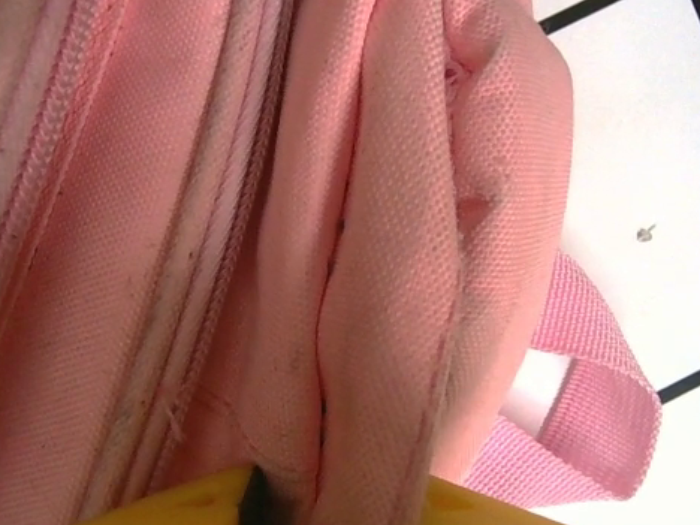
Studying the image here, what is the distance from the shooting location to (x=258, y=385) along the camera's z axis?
83mm

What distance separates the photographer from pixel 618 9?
0.155 meters

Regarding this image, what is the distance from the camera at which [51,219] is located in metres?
0.082

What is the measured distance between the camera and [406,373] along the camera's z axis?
0.233 ft

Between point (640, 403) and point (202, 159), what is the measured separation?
0.121 m

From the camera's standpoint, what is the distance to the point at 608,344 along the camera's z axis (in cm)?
14.3

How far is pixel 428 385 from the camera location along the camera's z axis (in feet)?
0.233

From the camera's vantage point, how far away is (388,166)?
77 mm

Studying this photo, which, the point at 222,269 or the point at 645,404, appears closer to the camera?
the point at 222,269

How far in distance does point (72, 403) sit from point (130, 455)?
0.012 m

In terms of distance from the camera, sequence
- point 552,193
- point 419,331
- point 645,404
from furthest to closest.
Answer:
point 645,404
point 552,193
point 419,331

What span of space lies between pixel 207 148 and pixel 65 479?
0.053m

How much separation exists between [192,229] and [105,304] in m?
0.016

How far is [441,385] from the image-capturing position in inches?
2.84

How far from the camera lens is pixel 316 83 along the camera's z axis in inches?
3.16

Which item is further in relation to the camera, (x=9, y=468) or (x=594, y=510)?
(x=594, y=510)

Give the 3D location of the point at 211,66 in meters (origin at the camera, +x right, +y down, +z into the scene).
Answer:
(-0.019, -0.027, 0.083)

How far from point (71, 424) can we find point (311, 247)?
4.4cm

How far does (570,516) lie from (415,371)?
11.5cm

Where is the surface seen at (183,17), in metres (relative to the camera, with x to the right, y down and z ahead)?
(-0.023, -0.034, 0.081)

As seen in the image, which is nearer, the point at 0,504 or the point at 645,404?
the point at 0,504

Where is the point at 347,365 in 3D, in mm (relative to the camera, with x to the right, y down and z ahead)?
(0, 13, 75)

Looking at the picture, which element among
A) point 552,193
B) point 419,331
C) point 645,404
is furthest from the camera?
point 645,404
